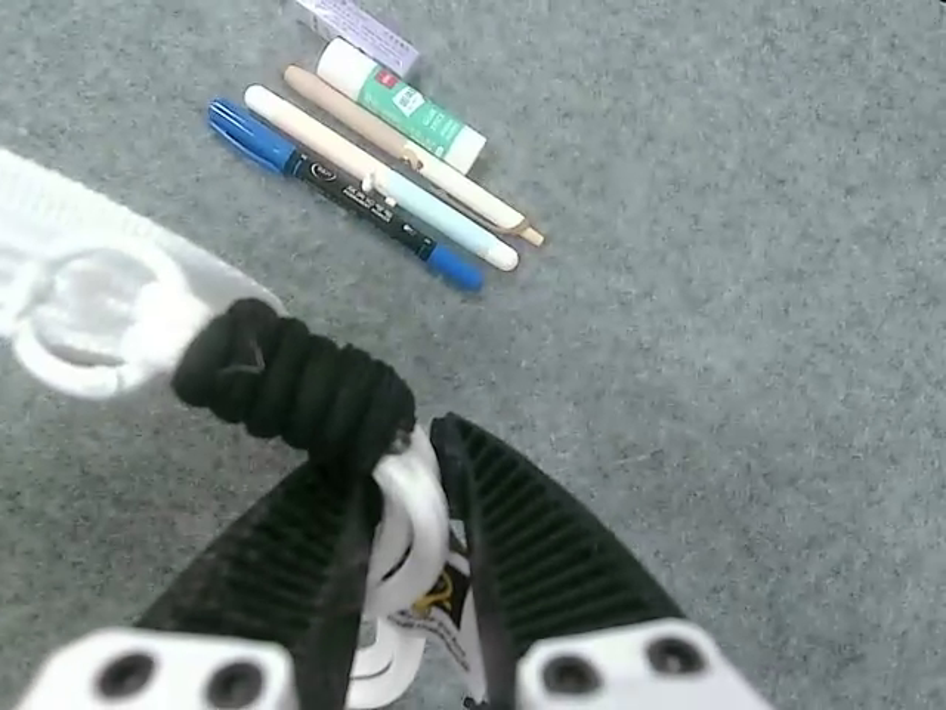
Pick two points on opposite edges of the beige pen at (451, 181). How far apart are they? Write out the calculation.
Actual size ≈ 14.1 cm
Opposite edges: (285, 70), (542, 242)
Size in the image = √((542 - 285)² + (242 - 70)²) = 309 px
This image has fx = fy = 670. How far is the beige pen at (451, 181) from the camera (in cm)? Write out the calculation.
Depth = focal length · actual size / size in the image = 670 · 14.1 / 309 = 30.6 cm
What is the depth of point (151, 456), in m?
0.277
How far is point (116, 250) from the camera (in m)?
0.106
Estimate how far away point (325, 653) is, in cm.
8.6
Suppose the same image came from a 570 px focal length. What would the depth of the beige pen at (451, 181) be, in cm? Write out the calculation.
Depth = focal length · actual size / size in the image = 570 · 14.1 / 309 = 26.0 cm
